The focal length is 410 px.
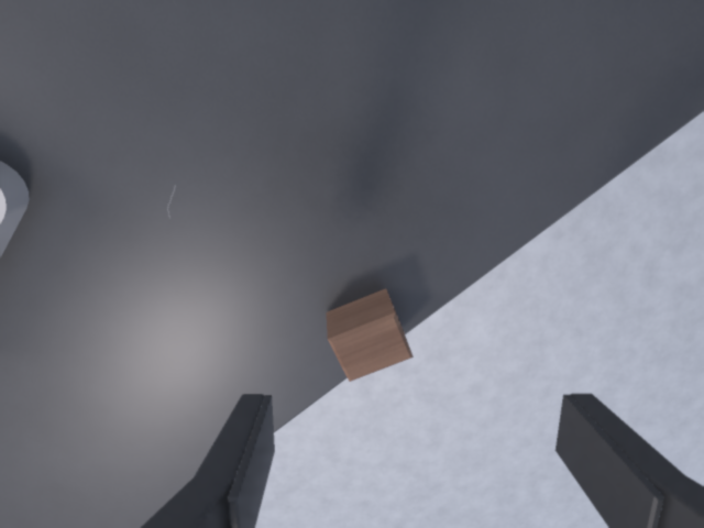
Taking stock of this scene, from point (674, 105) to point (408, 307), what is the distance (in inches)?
4.56

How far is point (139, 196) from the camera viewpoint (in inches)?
5.42

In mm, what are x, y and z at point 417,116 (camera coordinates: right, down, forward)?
(22, -49, 136)

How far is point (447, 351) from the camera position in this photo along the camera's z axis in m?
1.326

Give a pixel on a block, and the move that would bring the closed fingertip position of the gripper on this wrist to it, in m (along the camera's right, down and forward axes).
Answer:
(367, 336), offset (-0.011, -0.015, 0.039)

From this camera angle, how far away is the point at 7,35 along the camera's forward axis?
0.386 ft

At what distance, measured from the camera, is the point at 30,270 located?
144 millimetres

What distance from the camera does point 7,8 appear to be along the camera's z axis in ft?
0.378

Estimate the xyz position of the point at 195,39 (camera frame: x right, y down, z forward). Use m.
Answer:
(-0.046, -0.067, 0.122)

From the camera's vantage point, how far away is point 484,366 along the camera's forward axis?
1.363m

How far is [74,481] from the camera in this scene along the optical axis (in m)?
0.182

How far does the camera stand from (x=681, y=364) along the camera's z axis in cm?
143.3

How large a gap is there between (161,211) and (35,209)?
1.57 inches

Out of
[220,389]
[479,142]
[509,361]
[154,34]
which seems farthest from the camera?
[509,361]

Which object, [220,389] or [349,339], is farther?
[220,389]

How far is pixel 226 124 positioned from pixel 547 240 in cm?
123.6

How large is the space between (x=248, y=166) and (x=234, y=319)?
0.193 feet

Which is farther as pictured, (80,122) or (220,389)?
(220,389)
